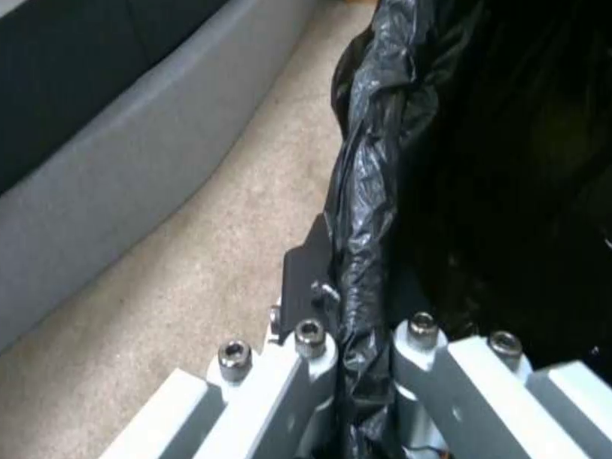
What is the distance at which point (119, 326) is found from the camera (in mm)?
529

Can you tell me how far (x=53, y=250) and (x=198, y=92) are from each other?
11.32 inches

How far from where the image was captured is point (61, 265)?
531 millimetres

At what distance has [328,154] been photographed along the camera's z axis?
709 mm

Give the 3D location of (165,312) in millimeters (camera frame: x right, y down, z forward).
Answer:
(-209, 93, 537)

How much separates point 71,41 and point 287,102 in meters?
0.453

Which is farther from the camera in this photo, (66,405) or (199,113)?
(199,113)

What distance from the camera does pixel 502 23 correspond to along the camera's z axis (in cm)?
14.7

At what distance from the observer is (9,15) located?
0.380m

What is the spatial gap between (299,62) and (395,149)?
2.837ft

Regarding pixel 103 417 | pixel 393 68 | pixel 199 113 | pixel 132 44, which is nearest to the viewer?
pixel 393 68

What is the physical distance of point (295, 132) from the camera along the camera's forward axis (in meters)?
0.760

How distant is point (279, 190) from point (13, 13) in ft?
1.325

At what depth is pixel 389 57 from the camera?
4.69 inches

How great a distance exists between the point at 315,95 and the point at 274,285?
0.412 metres

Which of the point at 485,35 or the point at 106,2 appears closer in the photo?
the point at 485,35

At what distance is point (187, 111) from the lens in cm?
61.2

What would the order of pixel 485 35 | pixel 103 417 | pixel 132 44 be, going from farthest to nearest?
pixel 132 44 → pixel 103 417 → pixel 485 35

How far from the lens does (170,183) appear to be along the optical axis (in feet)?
2.070

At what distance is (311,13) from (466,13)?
3.224 feet

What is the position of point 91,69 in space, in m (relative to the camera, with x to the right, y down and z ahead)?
(-0.287, -0.160, 0.485)

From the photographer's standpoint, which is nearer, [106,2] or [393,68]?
[393,68]

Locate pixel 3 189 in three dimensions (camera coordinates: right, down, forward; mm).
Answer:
(-365, -37, 429)
